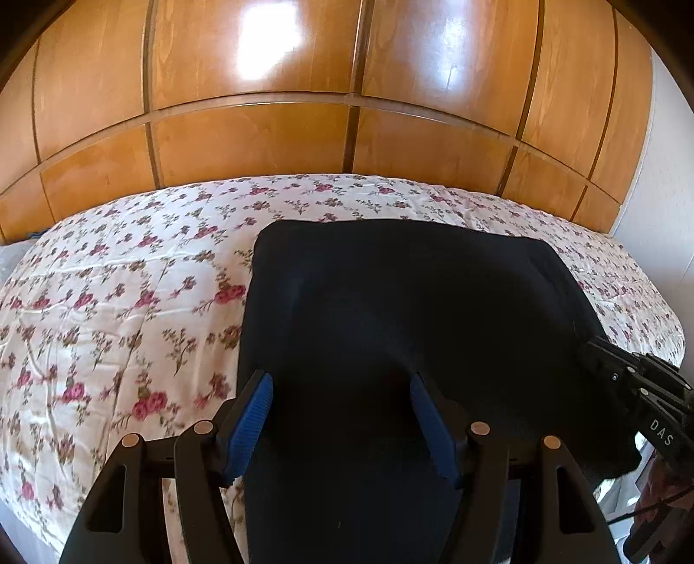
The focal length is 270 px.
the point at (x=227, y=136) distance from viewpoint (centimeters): 37.9
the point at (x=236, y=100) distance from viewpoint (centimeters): 33.5
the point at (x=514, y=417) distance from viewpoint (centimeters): 11.6
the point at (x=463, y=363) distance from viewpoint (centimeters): 13.1
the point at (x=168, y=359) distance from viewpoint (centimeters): 16.7
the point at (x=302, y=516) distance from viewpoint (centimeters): 8.1
